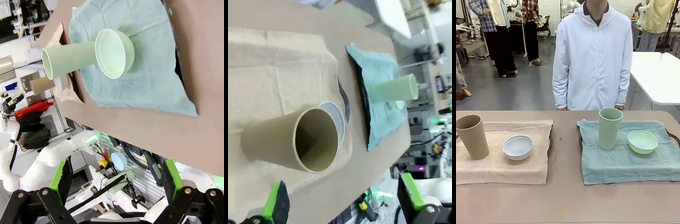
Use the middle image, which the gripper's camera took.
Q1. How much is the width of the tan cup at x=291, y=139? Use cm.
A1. 7.6 cm

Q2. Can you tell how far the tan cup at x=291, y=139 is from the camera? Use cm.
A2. 23.4 cm

